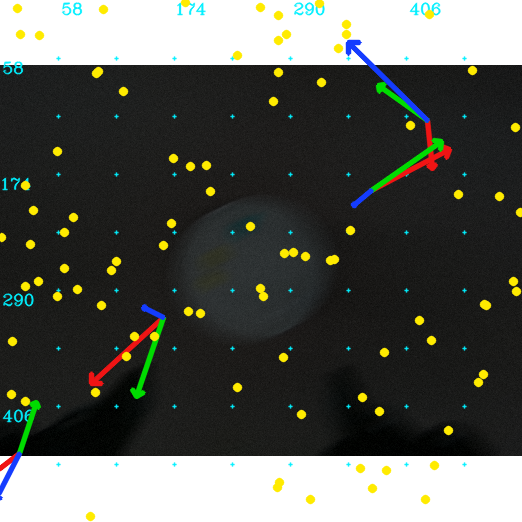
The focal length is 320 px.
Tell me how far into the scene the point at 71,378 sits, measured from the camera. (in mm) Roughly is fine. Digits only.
481
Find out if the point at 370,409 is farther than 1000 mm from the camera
no
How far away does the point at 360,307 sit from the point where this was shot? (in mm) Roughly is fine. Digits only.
479
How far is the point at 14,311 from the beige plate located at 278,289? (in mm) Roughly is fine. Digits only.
370
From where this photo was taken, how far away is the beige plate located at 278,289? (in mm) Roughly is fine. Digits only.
454
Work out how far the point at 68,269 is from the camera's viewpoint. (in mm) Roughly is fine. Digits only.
425
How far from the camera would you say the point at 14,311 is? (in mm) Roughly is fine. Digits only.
438
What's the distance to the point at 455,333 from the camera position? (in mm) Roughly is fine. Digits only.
508
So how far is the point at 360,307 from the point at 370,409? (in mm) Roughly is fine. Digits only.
203
